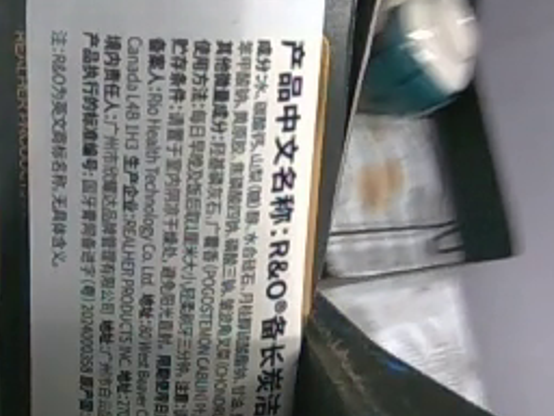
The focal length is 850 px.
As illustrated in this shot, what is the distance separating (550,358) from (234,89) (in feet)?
2.312

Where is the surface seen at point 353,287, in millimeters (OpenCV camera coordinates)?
(53, 57, 626)

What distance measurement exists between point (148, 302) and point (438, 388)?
0.117 feet

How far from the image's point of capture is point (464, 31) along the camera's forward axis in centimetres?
66.0

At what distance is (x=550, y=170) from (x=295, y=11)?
2.257 ft

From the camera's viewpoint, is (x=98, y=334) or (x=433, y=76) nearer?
(x=98, y=334)

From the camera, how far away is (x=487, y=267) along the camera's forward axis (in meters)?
0.780

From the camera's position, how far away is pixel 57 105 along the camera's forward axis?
98 mm

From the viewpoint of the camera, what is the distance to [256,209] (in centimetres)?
10.5

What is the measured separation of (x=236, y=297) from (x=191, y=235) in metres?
0.010

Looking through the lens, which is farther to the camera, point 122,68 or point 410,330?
point 410,330

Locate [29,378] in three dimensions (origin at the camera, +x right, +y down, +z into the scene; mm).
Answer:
(-32, 22, 108)

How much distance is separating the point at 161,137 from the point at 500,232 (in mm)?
632

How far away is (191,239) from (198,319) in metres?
0.011

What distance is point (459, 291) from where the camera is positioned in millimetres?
770

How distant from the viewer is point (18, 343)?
10.7cm

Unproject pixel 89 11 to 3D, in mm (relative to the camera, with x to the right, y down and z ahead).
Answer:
(-21, -22, 95)

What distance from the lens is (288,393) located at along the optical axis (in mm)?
114

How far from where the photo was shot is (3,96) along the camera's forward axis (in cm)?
9.8

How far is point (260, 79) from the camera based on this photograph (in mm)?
100
